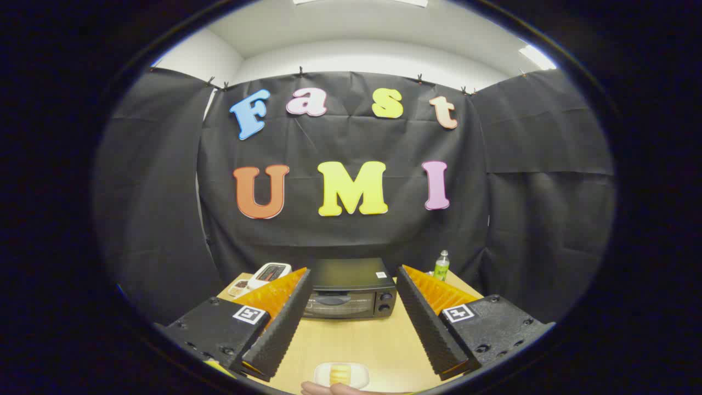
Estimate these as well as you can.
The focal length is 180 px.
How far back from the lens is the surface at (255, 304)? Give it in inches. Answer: 3.1
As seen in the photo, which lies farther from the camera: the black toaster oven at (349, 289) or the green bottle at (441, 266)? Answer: green bottle
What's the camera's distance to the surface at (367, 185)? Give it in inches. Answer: 35.1
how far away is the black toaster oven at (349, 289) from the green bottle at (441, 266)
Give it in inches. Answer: 16.0
